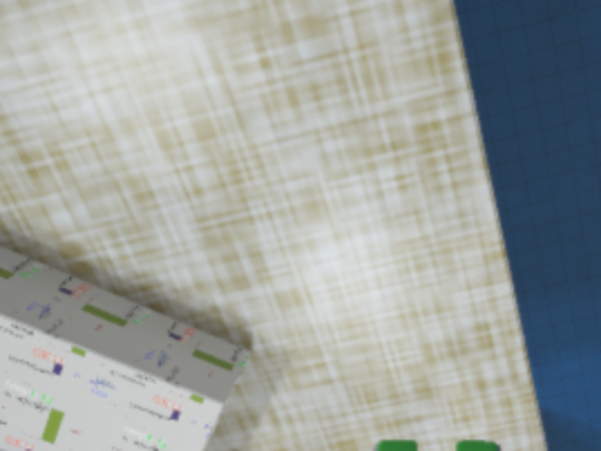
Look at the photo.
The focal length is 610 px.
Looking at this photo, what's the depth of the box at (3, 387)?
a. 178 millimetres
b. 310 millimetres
b.
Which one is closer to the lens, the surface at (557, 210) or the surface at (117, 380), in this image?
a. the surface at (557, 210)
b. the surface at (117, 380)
b.
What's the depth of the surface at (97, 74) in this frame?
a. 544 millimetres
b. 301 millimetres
b.
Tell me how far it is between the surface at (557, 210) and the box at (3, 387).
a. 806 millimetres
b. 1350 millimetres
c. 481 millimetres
a.
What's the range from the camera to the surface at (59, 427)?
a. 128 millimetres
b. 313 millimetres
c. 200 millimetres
b.
